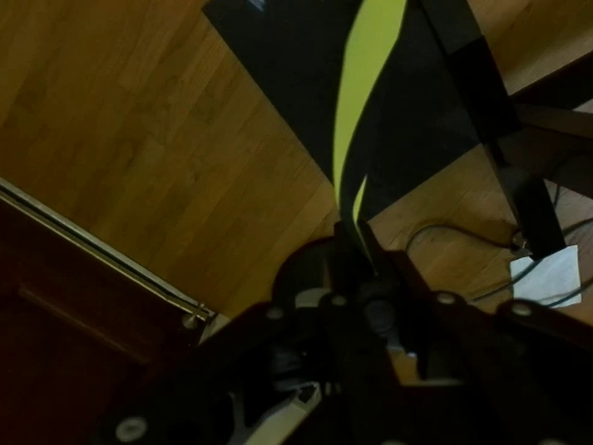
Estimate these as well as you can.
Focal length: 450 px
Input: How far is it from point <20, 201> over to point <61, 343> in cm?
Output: 42.3 cm
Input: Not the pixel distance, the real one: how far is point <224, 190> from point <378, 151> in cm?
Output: 37.1 cm
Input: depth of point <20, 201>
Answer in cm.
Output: 108.4 cm
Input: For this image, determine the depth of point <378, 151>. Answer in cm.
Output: 105.0 cm
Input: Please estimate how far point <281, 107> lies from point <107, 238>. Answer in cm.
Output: 54.0 cm
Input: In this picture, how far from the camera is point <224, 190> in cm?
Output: 107.5 cm
